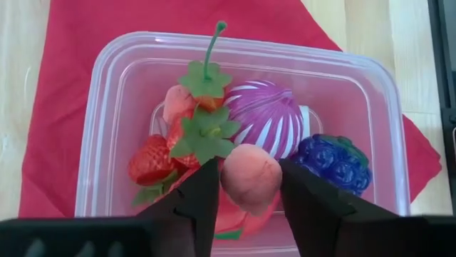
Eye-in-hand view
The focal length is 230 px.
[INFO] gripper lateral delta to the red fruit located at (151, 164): left: 54 mm
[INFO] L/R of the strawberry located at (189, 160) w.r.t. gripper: left
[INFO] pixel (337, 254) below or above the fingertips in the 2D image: below
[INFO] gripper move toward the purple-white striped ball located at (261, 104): right: 8 mm / up: 24 mm / forward: 33 mm
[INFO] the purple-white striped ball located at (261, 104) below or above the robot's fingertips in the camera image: above
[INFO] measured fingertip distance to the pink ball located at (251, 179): 18 mm
